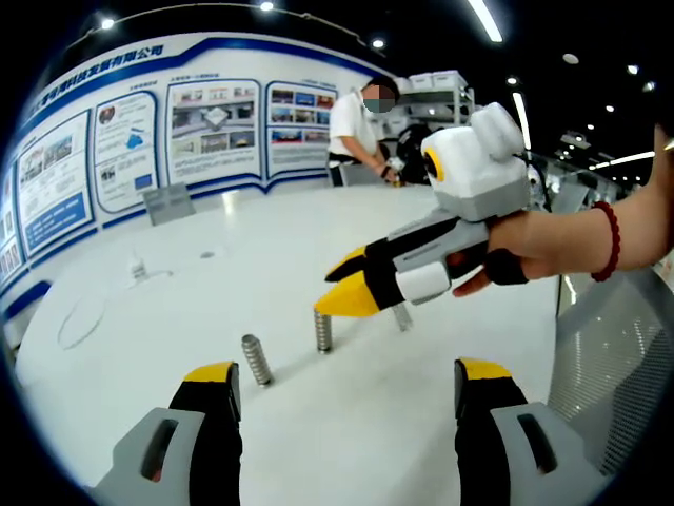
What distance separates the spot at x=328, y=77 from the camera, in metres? The range from the camera to the spot at x=328, y=77 is 2.10 m.
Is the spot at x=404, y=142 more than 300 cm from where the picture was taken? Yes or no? no
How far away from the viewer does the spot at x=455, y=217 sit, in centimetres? Seen from the camera, the spot at x=455, y=217 lies at a depth of 16 cm.
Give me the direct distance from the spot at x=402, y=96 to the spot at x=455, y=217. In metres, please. Measured in 3D, the distance from the spot at x=402, y=96 to the spot at x=455, y=217 is 2.75 m.
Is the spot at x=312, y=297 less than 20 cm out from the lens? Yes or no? no
